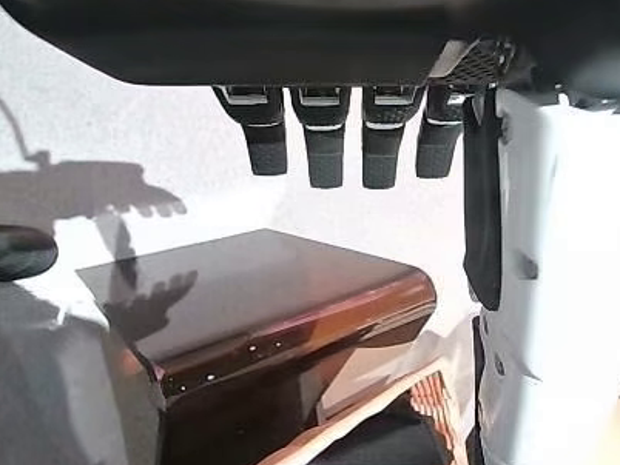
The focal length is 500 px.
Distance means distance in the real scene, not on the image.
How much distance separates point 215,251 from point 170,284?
0.135 m

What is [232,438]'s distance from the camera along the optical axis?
0.395 m

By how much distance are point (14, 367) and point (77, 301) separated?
0.094m

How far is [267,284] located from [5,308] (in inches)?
12.66

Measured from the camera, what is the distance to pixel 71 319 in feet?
2.065

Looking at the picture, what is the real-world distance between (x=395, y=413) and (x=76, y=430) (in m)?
0.423

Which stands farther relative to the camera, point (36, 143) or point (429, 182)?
point (429, 182)

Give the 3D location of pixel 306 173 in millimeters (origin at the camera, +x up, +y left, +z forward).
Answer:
(98, 6, 806)

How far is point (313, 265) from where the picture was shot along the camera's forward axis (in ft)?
1.766

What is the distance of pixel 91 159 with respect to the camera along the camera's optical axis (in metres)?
0.646

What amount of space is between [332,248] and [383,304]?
16.3cm

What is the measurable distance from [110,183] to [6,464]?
339 millimetres

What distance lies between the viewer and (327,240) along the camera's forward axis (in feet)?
2.708

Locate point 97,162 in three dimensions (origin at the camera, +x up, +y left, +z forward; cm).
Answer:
(9.0, 26.8, 65.0)

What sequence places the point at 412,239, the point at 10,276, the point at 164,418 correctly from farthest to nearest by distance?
the point at 412,239, the point at 10,276, the point at 164,418

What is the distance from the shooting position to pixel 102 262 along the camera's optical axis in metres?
0.651

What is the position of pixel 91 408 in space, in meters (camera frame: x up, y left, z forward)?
(-0.216, 0.265, 0.635)

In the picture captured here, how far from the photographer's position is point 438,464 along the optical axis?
0.404 metres

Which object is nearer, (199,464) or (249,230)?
(199,464)

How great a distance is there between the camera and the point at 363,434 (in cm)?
38.7

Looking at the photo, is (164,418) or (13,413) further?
(13,413)

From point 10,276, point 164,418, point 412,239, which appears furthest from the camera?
point 412,239

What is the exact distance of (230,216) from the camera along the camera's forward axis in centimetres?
74.2
